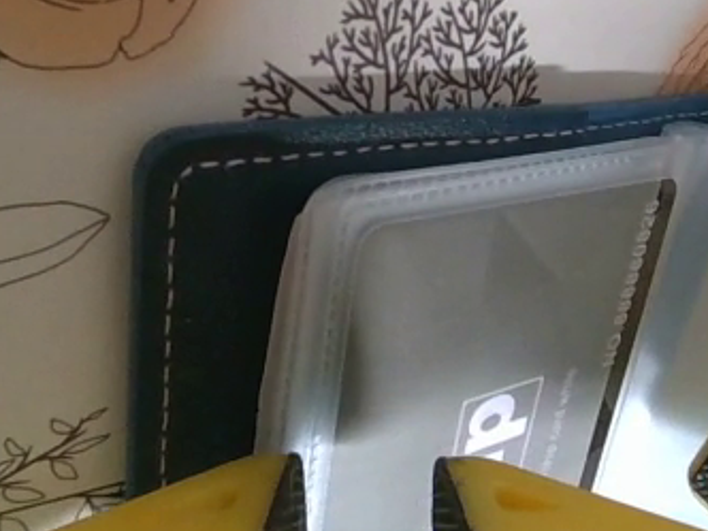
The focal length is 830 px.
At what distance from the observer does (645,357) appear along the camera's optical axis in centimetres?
13.3

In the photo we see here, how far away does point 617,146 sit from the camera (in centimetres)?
11.0

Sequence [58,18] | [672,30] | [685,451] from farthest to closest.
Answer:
[685,451] → [672,30] → [58,18]

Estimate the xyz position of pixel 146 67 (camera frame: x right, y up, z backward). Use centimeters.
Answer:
(-1.9, 1.8, -7.6)

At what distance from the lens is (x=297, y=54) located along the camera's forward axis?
8.4 cm

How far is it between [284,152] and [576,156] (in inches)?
1.64

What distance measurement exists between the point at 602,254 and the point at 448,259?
0.096 feet

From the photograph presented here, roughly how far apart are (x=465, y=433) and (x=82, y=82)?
0.07 meters

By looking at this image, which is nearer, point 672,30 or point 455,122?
point 455,122

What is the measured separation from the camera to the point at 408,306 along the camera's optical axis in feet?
0.32

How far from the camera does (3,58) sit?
0.07 meters

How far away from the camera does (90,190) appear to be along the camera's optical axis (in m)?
0.08

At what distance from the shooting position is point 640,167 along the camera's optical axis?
0.369 ft

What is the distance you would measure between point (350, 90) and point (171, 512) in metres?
0.05

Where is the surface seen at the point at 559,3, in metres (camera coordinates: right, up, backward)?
(0.026, 0.033, -0.101)

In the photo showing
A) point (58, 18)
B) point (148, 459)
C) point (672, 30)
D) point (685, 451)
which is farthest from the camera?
point (685, 451)

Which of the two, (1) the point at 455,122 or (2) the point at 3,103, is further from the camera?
(1) the point at 455,122

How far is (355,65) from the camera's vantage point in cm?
8.9

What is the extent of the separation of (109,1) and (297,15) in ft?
0.06

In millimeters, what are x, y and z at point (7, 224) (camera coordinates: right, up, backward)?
(-32, 4, -76)

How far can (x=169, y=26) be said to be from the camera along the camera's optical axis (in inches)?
2.97

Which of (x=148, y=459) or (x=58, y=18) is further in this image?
(x=148, y=459)
